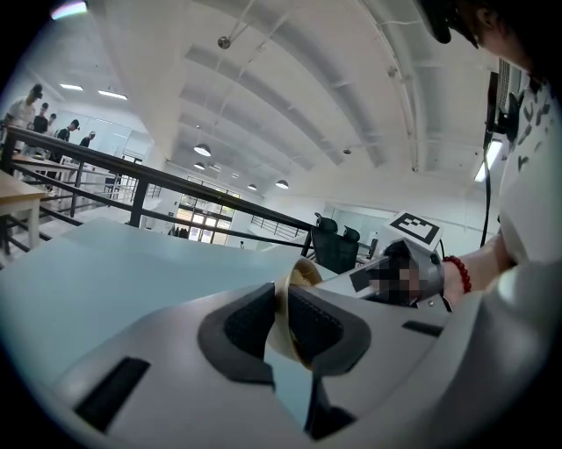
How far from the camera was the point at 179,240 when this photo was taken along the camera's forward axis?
48.0 centimetres

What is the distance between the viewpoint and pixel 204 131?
3933 mm

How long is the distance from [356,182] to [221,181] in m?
6.083

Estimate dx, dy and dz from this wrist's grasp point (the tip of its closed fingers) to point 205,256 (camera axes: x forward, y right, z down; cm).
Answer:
(34.2, -28.7, 7.9)

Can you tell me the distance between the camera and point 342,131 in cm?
301.2

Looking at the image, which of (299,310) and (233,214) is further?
(233,214)

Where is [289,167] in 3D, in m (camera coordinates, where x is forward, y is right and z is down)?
(5.859, 0.421, -2.474)

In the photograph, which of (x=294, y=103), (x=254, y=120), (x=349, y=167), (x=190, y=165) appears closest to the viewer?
(x=294, y=103)

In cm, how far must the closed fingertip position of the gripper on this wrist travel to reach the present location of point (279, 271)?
49.5

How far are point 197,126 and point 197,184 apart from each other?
4.851m

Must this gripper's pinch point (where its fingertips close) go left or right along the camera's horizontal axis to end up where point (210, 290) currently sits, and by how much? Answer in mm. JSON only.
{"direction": "left", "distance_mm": 179}

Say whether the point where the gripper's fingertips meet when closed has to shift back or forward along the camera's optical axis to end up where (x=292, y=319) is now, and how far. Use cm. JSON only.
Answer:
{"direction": "back", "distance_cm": 2.1}

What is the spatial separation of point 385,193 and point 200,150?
18.133 ft

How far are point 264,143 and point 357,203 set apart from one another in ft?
12.731

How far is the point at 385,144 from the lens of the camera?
2617mm

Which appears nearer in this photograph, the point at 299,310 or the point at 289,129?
the point at 299,310

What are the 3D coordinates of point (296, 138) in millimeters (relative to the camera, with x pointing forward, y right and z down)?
(4011, 542, -2771)

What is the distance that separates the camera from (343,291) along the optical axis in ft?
0.346

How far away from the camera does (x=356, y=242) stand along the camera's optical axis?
1698 millimetres

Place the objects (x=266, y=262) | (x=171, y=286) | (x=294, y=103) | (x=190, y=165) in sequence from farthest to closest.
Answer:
1. (x=190, y=165)
2. (x=294, y=103)
3. (x=266, y=262)
4. (x=171, y=286)

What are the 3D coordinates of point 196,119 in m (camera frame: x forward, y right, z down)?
(3.386, -2.847, -3.462)

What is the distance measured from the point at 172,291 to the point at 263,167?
640.8 cm

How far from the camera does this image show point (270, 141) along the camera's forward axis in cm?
428.4

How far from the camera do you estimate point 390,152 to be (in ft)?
9.235

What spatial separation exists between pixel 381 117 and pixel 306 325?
3710 mm

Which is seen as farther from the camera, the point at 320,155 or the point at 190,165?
the point at 190,165

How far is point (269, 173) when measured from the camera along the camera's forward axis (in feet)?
21.270
